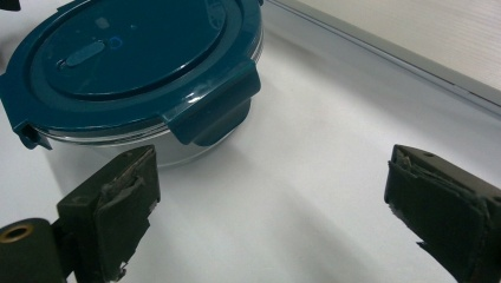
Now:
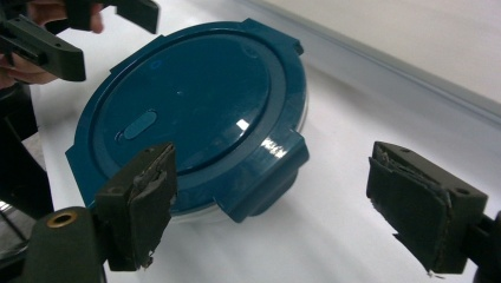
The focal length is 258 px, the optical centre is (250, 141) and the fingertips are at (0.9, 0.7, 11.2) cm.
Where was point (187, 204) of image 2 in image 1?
[126, 118]
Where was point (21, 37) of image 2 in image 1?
out of view
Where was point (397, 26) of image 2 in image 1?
out of view
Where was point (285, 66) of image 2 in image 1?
[243, 8]
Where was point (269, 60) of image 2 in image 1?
[229, 3]
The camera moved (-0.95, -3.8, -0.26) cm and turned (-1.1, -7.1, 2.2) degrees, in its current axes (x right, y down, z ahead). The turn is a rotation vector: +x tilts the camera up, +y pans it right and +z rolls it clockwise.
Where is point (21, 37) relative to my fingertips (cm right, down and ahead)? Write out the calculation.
In image 1: out of view, so can't triangulate
Depth by eye ≈ 14.6 cm
Right of the camera = (x - centre x) · depth / focal length = (21 - 250) · 14.6 / 258 = -13.0 cm
Down from the camera = (y - centre y) · depth / focal length = (37 - 141) · 14.6 / 258 = -5.9 cm
Offset = (right, down, depth) - fingertips = (-13.0, -5.9, 14.6) - (0.9, 0.7, 11.2) = (-13.9, -6.6, 3.4) cm
Between the fingers? no
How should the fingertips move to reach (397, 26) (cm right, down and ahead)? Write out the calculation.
In image 1: out of view, so can't triangulate
Depth by eye ≈ 22.1 cm
Right of the camera ≈ 12.8 cm
Down from the camera ≈ -10.0 cm
Offset = (right, down, depth) - fingertips = (12.8, -10.0, 22.1) - (0.9, 0.7, 11.2) = (11.9, -10.7, 10.9) cm
Between the fingers? no
